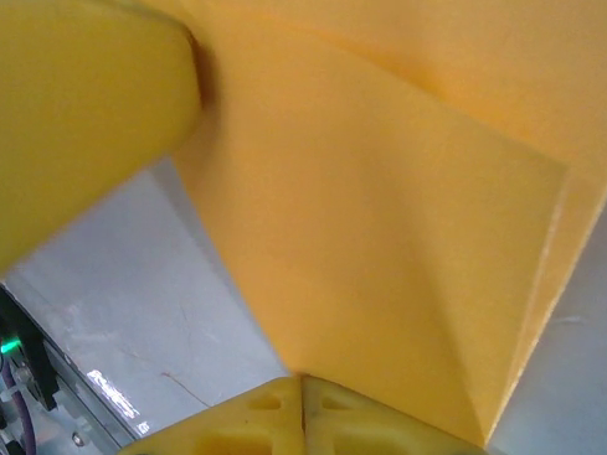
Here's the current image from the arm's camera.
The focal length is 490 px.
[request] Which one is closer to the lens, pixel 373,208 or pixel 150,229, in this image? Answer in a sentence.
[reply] Pixel 373,208 is closer.
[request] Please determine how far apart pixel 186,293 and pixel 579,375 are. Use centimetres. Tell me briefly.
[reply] Estimated: 8.4 cm.
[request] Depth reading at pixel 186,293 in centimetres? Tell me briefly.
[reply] 11.5 cm or so.
